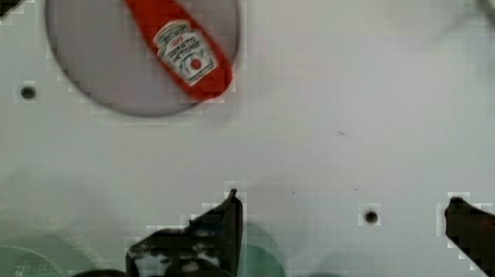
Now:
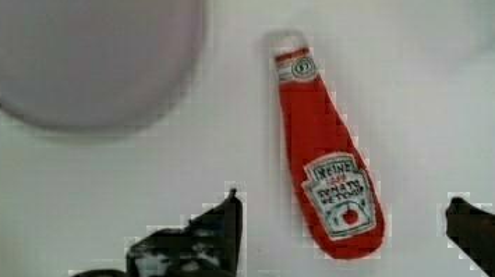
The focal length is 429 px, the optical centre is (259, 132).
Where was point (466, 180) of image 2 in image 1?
[376, 179]
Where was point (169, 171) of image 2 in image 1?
[171, 190]
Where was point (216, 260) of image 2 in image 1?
on the gripper
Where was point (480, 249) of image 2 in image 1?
on the gripper
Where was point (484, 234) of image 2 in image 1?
on the gripper
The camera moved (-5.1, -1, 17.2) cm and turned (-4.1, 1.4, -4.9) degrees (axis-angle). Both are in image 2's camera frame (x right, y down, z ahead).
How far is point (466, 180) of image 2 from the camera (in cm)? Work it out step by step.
In image 1: (376, 179)
Lens distortion: small
Corrected for the turn = (376, 179) rotated by (4.1, -1.4, 4.9) degrees = (361, 157)
Shift in x = 361 − 466 = -105 px
Pixels from centre = 361 − 259 = 102 px
Depth = (focal length × move right − pixels from centre × move ahead) ÷ shift = (429 × (-5.1) − 102 × 17.2) ÷ (-105) = (-2187.9 − 1754.4) ÷ (-105) = -3942.3 ÷ (-105) = 37.5 cm
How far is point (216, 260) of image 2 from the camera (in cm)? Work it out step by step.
In image 1: it moves with the camera, so can't triangulate
Depth by eye ≈ 10.9 cm
